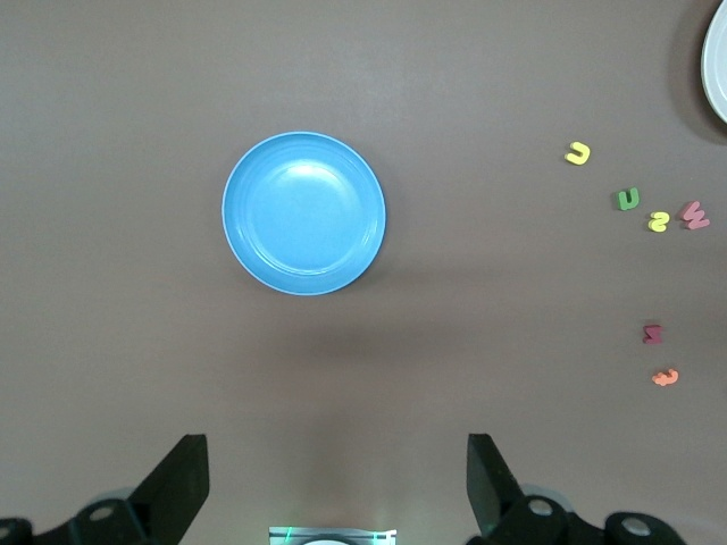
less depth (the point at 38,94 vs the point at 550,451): The point at 38,94
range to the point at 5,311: 58.8cm
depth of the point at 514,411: 61.4cm
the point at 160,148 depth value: 53.5cm
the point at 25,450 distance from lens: 63.9cm
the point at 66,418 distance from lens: 62.6cm
